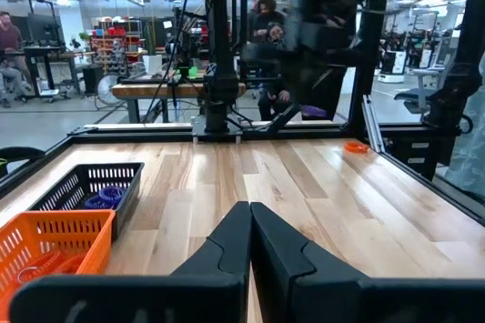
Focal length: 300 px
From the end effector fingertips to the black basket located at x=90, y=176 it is 44 cm.
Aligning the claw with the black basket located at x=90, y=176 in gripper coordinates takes 24 cm left and 13 cm down.
